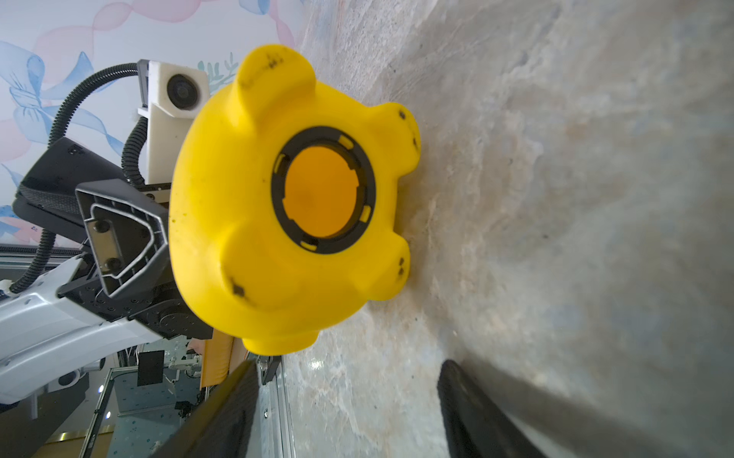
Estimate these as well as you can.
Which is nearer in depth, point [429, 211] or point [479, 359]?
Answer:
point [479, 359]
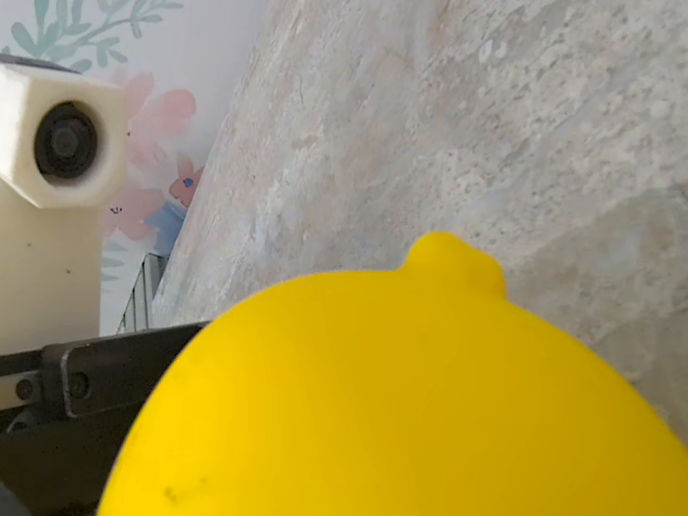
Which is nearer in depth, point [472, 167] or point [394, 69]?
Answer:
point [472, 167]
